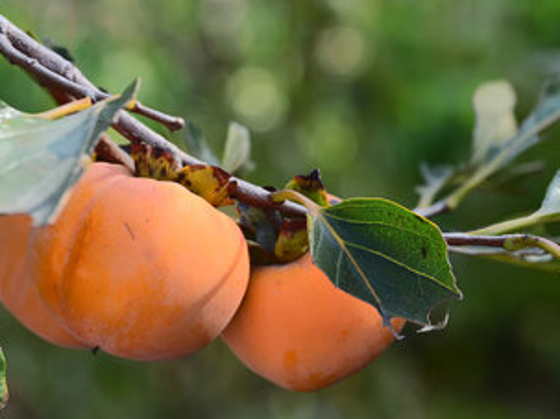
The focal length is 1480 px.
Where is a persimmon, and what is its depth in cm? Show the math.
Position in the image: (139, 266)
Edges: (32, 233), (241, 298)
Size in the image = √((241 − 32)² + (298 − 233)²) = 219 px
Physical size ≈ 6.1 cm
Distance = focal length × physical size / size in the image = 1480 × 6.1 / 219 = 41.2 cm
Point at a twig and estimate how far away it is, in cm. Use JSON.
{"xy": [76, 83], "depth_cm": 41.7}
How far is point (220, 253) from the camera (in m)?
0.417
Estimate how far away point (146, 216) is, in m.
0.408
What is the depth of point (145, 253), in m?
0.408
